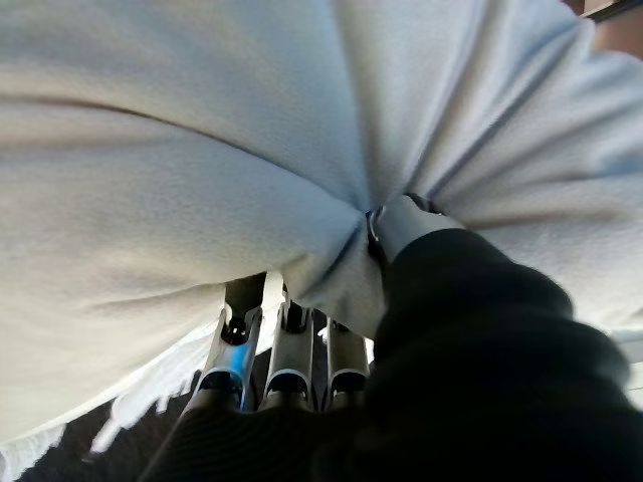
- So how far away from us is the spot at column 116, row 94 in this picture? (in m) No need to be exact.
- 0.08 m from the camera.
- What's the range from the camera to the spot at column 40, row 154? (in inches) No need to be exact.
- About 3 in from the camera.
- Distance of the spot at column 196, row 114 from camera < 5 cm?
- no
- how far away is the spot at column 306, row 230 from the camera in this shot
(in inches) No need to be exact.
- I'd say 3 in.
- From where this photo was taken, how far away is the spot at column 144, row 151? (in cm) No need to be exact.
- 8 cm, roughly.
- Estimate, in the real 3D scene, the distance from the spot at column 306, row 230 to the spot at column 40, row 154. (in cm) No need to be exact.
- About 7 cm.
